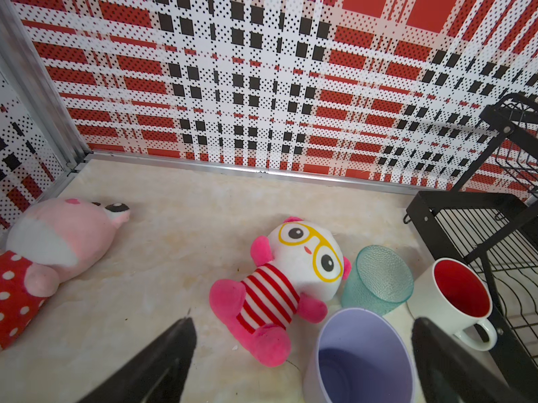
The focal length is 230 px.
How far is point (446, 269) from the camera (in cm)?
36.0
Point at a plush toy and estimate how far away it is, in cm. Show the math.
Location: (303, 266)
Endpoints: (235, 337), (331, 234)
Size in pixels = √((331 - 235)² + (337 - 234)²) = 141 px
True size ≈ 17.7 cm
Depth = focal length × true size / size in pixels = 230 × 17.7 / 141 = 28.9 cm
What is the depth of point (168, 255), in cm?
35.4
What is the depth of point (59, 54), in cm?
37.4
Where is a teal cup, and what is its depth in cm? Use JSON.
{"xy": [380, 281], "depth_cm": 28.4}
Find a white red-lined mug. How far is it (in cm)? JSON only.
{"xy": [461, 293], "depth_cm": 35.8}
